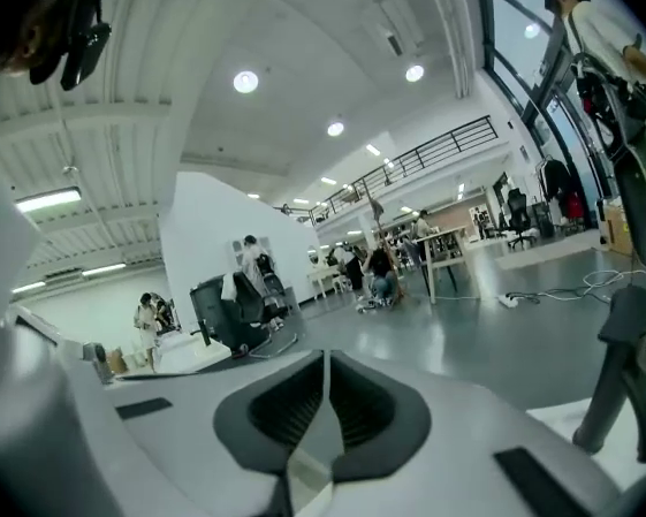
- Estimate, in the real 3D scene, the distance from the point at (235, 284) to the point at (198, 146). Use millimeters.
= 5956
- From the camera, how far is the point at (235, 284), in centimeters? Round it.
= 174
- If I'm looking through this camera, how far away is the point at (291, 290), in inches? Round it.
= 144
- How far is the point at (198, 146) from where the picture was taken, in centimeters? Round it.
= 462
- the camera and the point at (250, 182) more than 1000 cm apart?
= No.
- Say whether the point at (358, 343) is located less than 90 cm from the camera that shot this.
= No.
